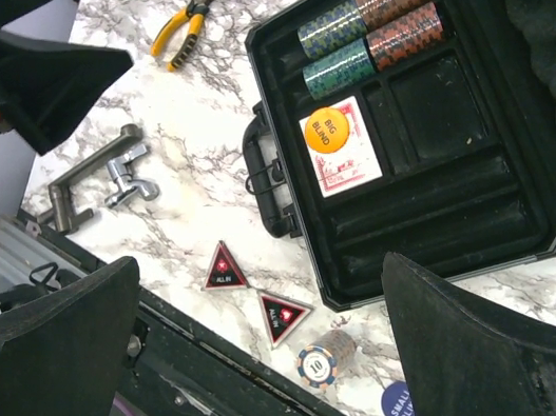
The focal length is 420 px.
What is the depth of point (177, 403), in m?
0.538
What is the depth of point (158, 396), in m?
0.554
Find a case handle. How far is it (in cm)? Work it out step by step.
Location: (279, 223)
Edges: (248, 125), (280, 237)
Size in the image = √((280 − 248)² + (237 − 125)²) = 116 px
Physical size ≈ 13.7 cm
Depth = focal length × physical size ÷ size in the image = 420 × 13.7 ÷ 116 = 49.6 cm
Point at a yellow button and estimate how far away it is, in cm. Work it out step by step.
Location: (328, 129)
Edges: (327, 107), (327, 153)
Size in the image = 153 − 107 = 46 px
Physical size ≈ 4.8 cm
Depth = focal length × physical size ÷ size in the image = 420 × 4.8 ÷ 46 = 43.8 cm
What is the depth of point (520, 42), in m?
0.338
